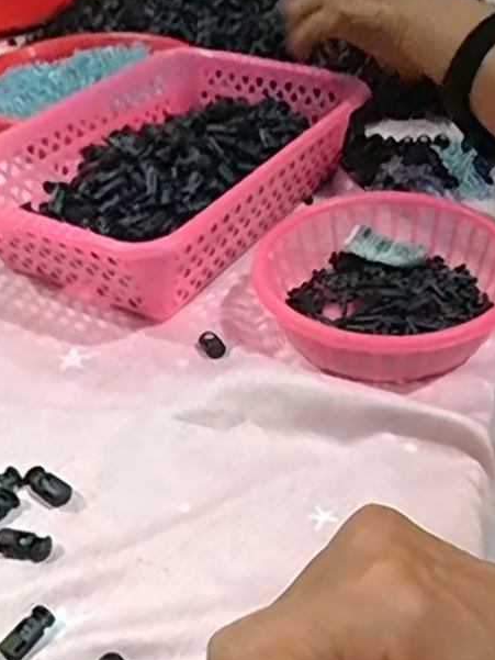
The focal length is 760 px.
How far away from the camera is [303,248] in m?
0.55

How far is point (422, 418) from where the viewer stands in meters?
0.42

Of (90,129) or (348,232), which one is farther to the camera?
(90,129)

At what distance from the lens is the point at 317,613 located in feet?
0.59

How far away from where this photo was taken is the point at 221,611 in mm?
353

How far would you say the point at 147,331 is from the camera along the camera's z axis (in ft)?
1.73

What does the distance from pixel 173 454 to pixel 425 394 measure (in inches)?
6.11

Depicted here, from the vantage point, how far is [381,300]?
20.25 inches

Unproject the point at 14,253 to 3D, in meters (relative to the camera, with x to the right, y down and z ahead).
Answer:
(-0.165, -0.052, 0.567)

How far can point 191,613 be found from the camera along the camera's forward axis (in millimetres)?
353

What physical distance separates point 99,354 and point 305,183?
0.22 meters

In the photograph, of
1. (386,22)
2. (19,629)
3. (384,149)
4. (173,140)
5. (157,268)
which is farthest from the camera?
(384,149)

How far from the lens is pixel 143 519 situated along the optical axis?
40.1cm

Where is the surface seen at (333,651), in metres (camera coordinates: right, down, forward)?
(0.021, 0.079, 0.176)

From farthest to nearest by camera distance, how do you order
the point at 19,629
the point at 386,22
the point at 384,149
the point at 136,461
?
the point at 384,149
the point at 386,22
the point at 136,461
the point at 19,629

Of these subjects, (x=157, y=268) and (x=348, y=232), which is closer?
(x=157, y=268)

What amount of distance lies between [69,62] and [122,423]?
0.50m

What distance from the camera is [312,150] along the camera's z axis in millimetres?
609

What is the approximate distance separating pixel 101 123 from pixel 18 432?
0.31m

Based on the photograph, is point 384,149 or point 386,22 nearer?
point 386,22

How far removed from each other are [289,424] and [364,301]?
4.79 inches

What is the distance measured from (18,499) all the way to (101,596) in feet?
0.27

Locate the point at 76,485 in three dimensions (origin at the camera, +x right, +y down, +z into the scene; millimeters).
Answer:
(-95, 87, 419)
